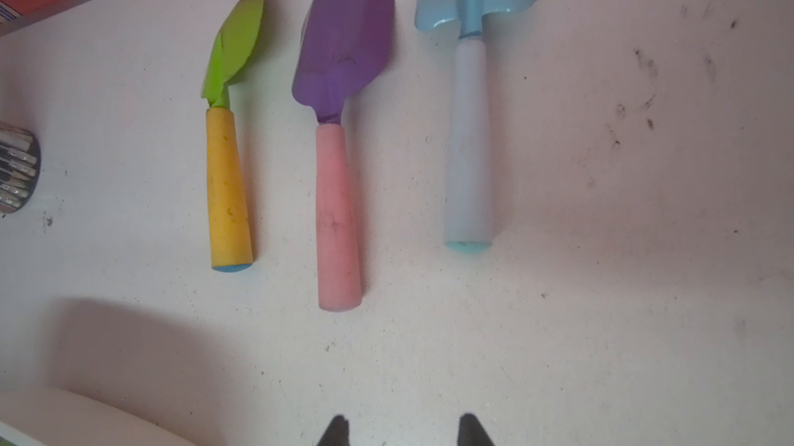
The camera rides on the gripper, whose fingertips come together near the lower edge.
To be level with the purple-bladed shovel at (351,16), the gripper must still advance 17.7 cm.
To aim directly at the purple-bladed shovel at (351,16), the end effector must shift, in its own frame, up.
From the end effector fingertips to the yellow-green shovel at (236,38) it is 25.1 cm.
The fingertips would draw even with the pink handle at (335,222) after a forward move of 10.8 cm.
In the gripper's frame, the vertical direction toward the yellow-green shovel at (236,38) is up.
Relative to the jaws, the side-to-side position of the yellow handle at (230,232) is 11.2 cm to the left.
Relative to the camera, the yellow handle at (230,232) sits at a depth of 20.9 cm.
